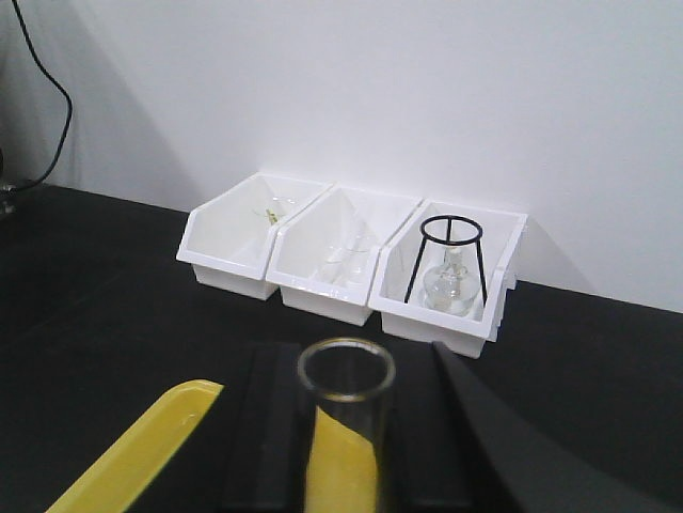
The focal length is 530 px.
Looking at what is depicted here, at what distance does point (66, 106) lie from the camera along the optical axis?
111.4cm

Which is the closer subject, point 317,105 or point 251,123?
point 317,105

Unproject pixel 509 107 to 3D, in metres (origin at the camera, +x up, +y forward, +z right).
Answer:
(0.181, 0.724, 0.233)

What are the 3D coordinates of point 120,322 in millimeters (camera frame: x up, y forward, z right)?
(-118, 764, -315)

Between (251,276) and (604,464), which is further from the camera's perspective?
(251,276)

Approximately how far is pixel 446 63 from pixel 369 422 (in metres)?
0.72

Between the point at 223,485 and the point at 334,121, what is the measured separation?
812 mm

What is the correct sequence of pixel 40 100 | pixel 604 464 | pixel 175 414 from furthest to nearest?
pixel 40 100 > pixel 175 414 > pixel 604 464

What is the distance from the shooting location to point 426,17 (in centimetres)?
72.1

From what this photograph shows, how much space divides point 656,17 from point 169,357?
720mm

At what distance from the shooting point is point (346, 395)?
9.2cm

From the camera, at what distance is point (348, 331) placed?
72.3cm

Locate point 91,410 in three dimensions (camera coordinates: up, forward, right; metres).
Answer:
(-0.197, 0.614, -0.285)

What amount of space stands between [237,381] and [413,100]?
28.75 inches

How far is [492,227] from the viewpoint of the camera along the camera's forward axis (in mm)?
792

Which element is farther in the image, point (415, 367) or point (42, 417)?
point (42, 417)

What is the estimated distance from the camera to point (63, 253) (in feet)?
3.12

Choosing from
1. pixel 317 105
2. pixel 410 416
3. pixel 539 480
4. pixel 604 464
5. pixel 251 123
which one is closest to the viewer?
pixel 539 480

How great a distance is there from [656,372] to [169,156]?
889 mm

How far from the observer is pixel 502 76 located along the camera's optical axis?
0.71 metres

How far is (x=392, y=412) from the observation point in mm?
91

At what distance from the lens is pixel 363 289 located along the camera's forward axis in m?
0.69

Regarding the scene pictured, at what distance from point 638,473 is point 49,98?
121.1cm
